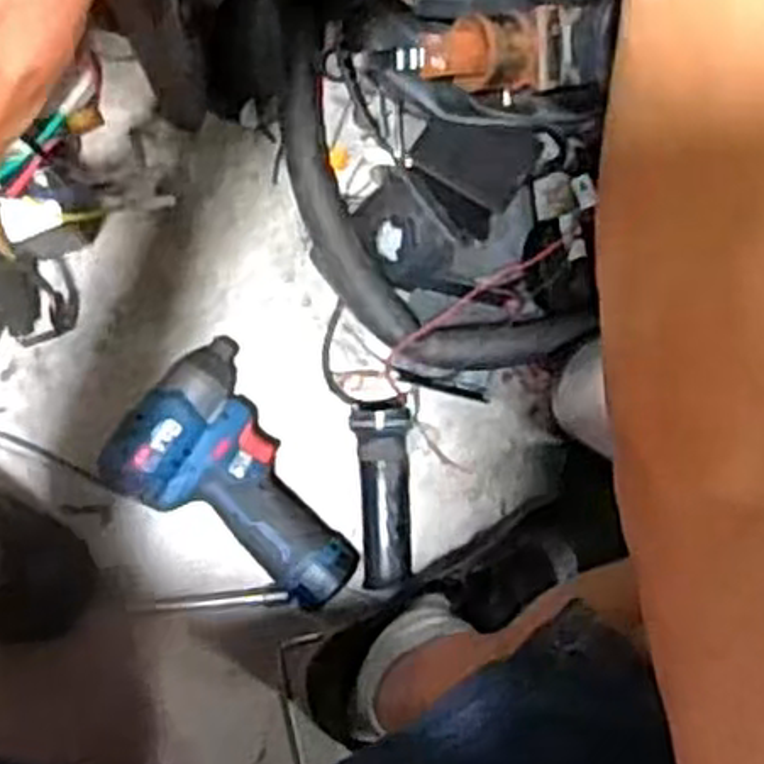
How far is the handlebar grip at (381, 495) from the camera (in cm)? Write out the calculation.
Opposite edges: (377, 403), (393, 592)
Real size ≈ 13.6 cm
Size in pixels = √((393 - 377)² + (592 - 403)²) = 190 px
Focal length ≈ 1120 px
Depth = focal length · real size / size in pixels = 1120 · 13.6 / 190 = 80.2 cm
